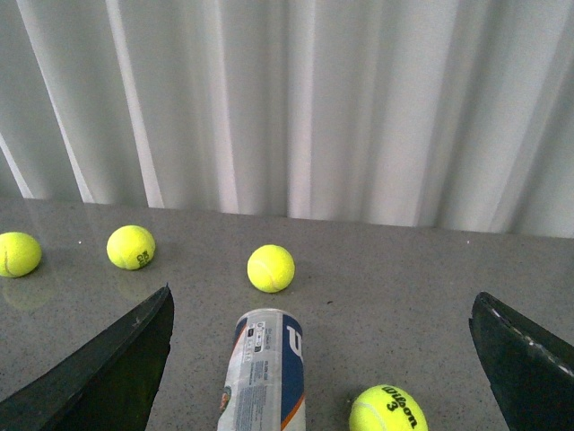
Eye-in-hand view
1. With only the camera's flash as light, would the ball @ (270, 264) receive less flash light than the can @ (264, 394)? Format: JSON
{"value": "yes"}
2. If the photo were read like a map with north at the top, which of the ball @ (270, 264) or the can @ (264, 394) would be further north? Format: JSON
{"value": "the ball"}
